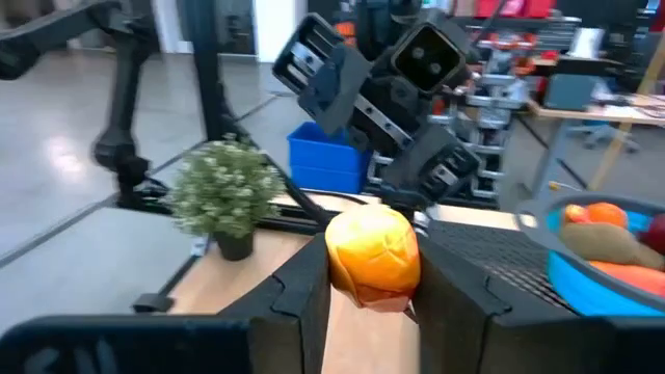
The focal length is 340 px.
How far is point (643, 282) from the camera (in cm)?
31.3
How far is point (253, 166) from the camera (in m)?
0.555
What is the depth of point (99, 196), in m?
2.467
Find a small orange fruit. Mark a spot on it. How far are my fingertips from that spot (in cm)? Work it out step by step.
Where the fingertips would meet: pixel (366, 246), depth ≈ 10.9 cm
Small orange fruit: pixel (374, 249), depth ≈ 8.6 cm
Ahead = object depth - fingertip depth = 8.6 - 10.9 = -2.3 cm
Right of the fingertips ≈ 0.0 cm
Down from the fingertips ≈ -0.3 cm
Total distance = √(ahead² + right² + down²) = √((-2.3)² + 0.0² + (-0.3)²) = 2.3 cm
